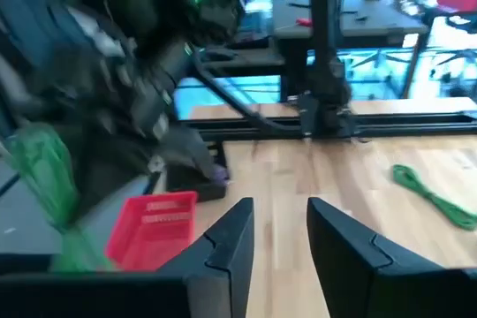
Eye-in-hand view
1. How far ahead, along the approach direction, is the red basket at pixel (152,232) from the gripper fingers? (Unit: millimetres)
around 303 millimetres
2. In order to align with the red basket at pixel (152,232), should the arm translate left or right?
left
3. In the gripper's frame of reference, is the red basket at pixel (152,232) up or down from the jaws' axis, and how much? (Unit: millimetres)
down by 223 millimetres
